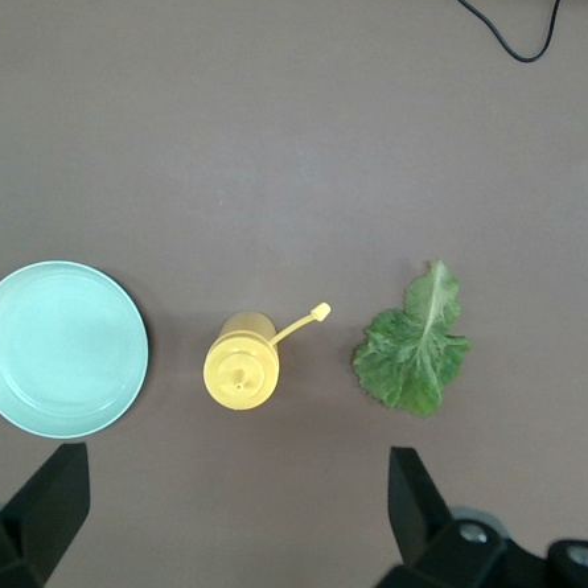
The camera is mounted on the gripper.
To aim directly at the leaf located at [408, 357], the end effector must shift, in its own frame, down.
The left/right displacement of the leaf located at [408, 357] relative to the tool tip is 15.9 cm to the right.
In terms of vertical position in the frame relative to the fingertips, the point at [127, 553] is further down.
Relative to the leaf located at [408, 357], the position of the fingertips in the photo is lower.
